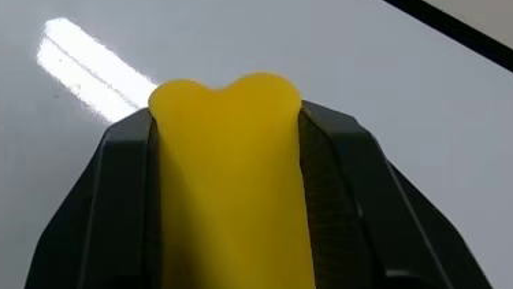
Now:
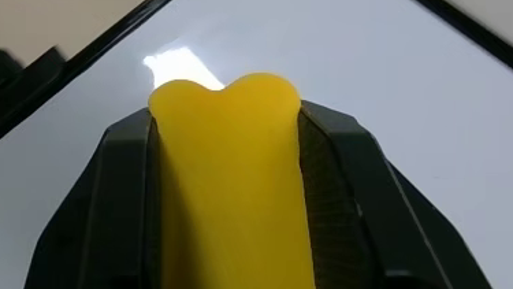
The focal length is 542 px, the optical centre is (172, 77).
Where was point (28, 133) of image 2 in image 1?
out of view
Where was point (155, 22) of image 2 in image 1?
out of view
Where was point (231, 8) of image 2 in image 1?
out of view
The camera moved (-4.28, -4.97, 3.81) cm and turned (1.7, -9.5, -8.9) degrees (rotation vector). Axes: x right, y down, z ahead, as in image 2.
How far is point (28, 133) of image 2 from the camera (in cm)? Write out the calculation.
In image 1: out of view, so can't triangulate
Estimated depth ≈ 13.6 cm
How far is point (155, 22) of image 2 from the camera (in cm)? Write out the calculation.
In image 1: out of view, so can't triangulate
Estimated depth ≈ 14.3 cm
